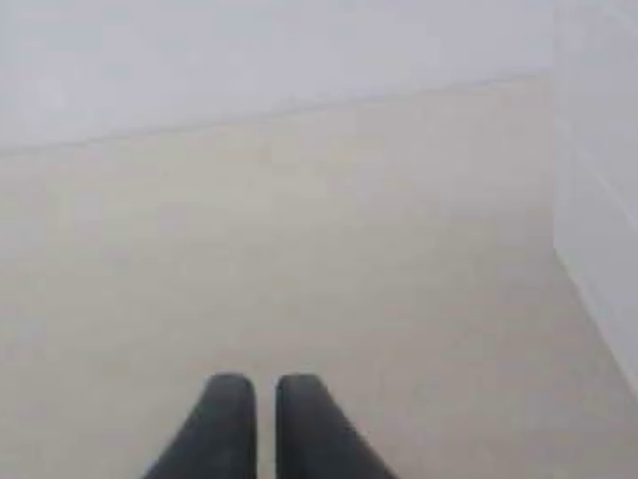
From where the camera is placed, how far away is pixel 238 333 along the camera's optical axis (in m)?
0.401

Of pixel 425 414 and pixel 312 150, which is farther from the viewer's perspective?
pixel 312 150

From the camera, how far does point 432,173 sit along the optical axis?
0.506 m

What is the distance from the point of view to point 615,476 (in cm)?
30.5

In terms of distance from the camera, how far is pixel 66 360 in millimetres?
403

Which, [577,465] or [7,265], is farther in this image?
[7,265]

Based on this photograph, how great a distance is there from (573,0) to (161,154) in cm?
32.8

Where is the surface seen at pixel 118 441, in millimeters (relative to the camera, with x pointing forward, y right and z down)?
(352, -82, 83)

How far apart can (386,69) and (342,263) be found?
20.8cm

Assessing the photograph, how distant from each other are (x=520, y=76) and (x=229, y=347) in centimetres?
31.8

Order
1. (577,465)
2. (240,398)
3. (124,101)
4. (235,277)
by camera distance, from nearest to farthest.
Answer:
(240,398) < (577,465) < (235,277) < (124,101)

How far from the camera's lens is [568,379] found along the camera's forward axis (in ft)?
1.141

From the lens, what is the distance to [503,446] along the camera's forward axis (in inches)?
12.70

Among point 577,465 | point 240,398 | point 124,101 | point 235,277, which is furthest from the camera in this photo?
point 124,101

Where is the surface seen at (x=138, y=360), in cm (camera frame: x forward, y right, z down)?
(39.5, -8.3, 5.6)

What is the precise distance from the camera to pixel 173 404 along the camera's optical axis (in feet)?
1.202

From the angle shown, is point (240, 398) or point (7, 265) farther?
point (7, 265)

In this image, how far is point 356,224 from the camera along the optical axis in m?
0.469

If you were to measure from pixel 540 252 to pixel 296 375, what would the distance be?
13.6cm

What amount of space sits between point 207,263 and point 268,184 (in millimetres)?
85

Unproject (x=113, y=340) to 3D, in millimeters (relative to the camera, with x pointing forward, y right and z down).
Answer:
(411, -98, 49)

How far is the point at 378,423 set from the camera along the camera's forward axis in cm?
34.0

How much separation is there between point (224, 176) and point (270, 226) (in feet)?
0.248
